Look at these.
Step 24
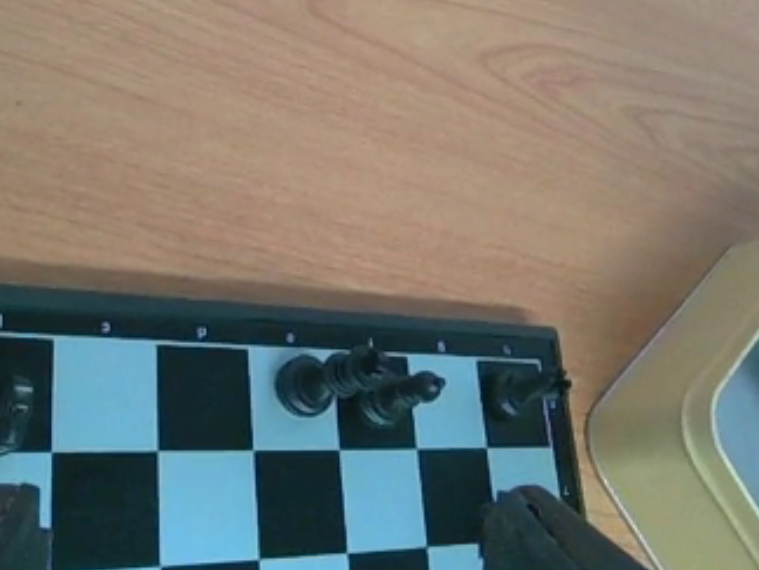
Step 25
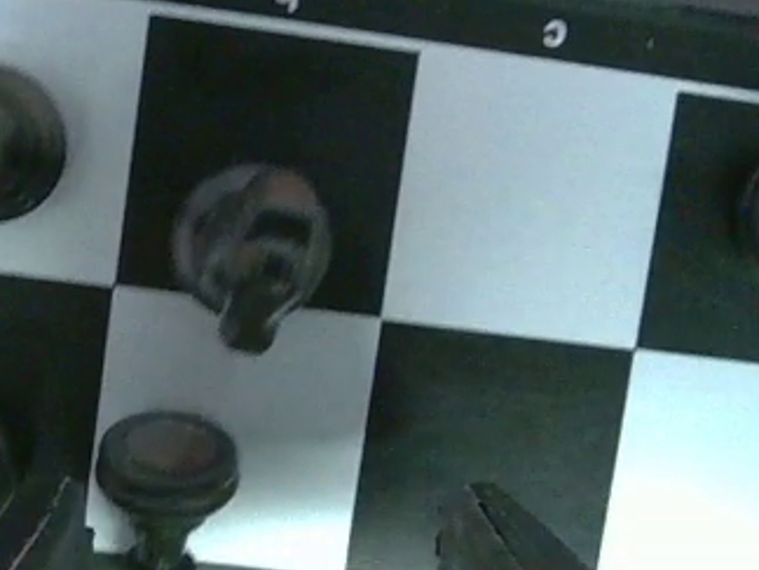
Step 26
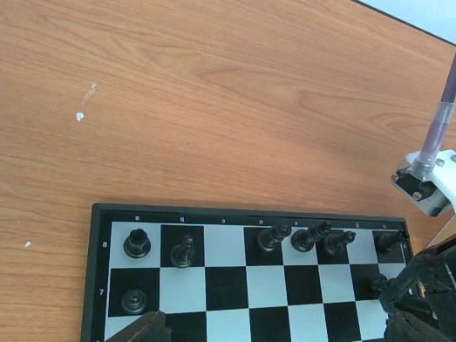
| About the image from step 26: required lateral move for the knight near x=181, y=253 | Left |
